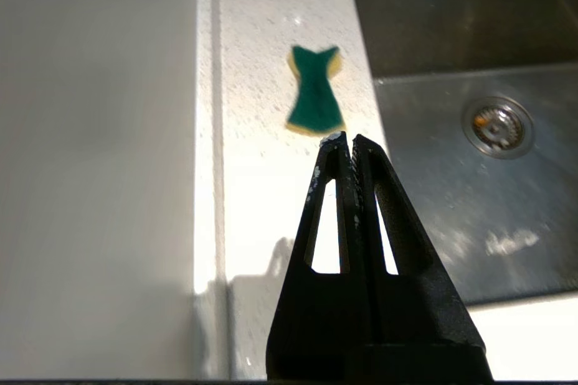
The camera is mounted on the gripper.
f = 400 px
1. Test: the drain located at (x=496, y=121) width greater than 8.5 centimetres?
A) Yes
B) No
A
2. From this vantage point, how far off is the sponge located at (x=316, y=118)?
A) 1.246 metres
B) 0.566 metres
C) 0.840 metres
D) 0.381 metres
D
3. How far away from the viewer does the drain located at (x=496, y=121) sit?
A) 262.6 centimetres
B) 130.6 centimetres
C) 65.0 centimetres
C
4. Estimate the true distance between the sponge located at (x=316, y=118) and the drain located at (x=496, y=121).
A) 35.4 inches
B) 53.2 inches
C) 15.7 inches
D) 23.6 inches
C
